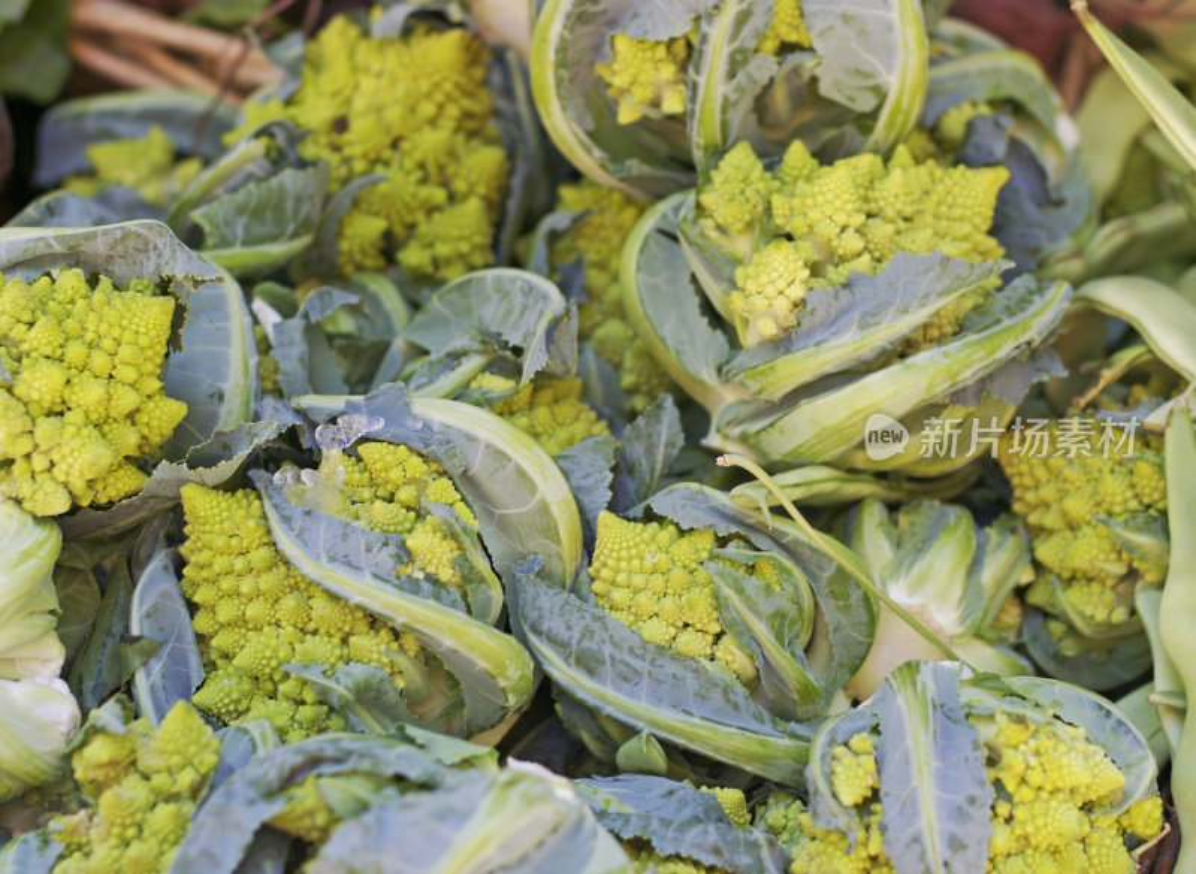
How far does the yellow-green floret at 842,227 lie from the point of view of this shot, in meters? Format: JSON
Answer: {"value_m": 0.575}
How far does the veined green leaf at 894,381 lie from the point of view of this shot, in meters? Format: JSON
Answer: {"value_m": 0.556}
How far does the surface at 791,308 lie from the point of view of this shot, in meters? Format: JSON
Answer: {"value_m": 0.566}
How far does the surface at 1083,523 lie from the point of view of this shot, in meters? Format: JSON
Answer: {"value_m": 0.599}
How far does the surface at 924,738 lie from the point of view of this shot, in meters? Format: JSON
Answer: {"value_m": 0.499}
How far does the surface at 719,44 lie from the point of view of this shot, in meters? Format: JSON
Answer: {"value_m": 0.581}
